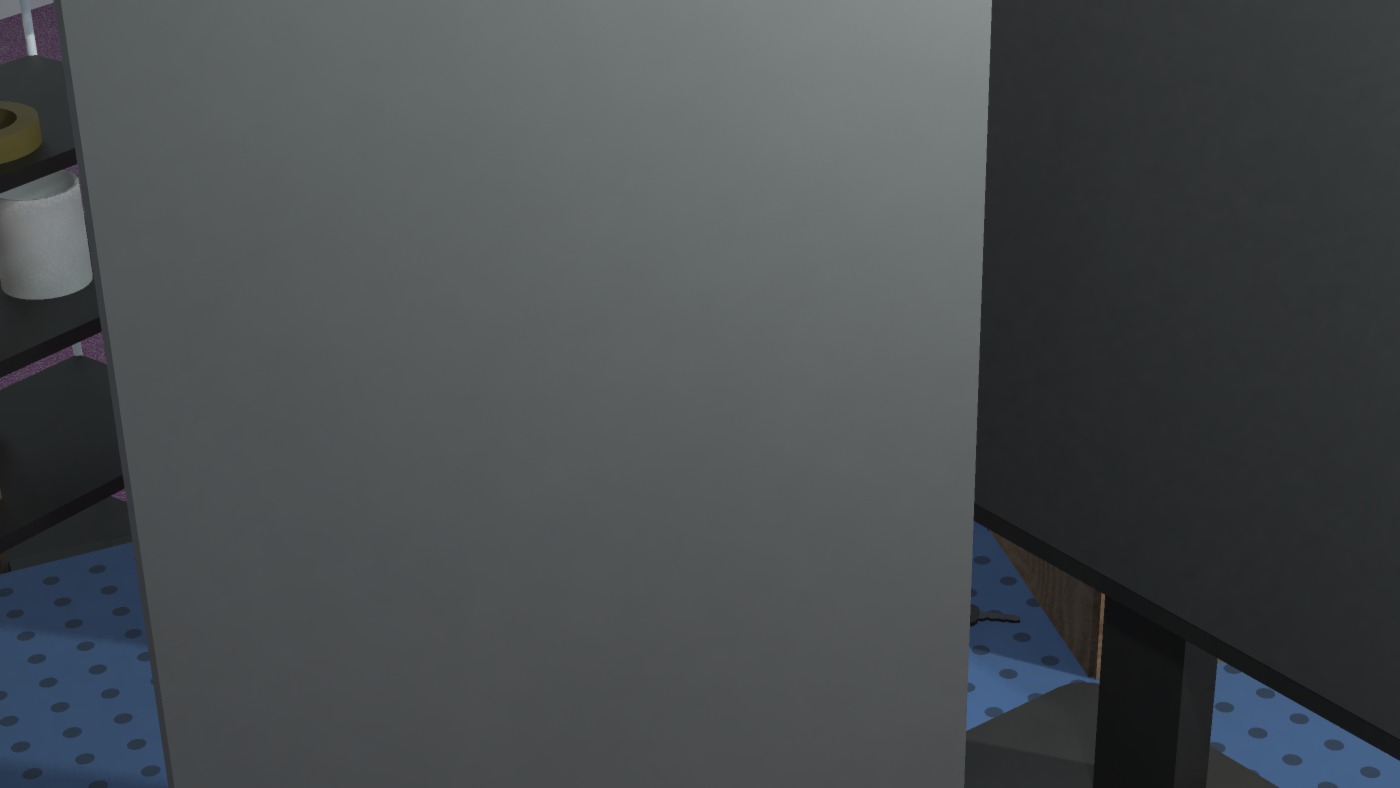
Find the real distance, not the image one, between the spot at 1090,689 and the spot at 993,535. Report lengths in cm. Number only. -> 20
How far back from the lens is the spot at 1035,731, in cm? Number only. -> 130
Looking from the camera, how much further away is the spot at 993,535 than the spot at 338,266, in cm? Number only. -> 70
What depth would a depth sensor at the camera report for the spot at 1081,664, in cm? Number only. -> 137
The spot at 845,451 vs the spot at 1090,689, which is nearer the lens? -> spot at 845,451
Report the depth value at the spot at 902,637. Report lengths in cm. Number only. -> 87
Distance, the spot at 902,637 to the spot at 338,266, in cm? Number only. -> 25
